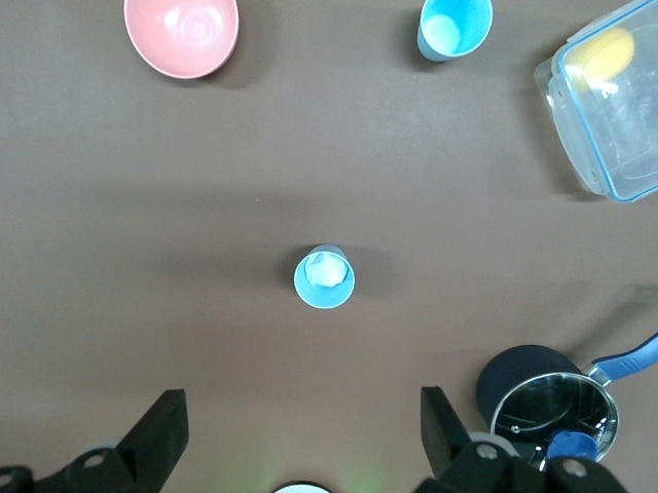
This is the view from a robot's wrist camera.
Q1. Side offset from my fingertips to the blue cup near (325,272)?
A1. About 0.6 centimetres right.

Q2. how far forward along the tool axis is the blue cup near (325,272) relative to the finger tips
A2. 40.4 centimetres more.

